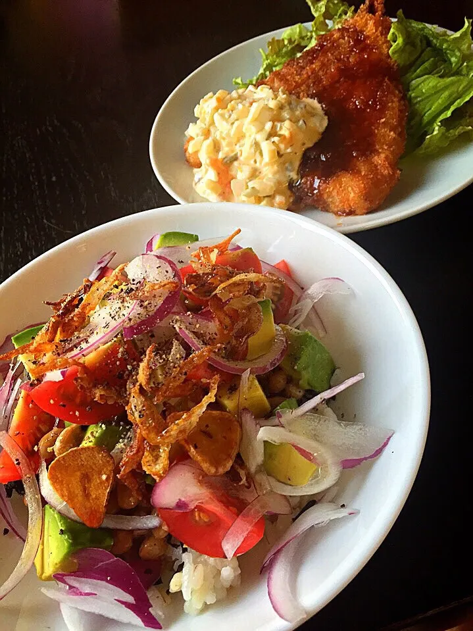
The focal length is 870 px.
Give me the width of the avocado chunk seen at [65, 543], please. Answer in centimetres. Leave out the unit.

2.8

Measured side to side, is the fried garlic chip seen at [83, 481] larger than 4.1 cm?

no

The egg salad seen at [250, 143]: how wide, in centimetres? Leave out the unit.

8.4

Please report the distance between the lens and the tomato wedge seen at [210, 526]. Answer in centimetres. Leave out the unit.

34.2

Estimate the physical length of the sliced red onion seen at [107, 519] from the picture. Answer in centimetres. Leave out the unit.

5.0

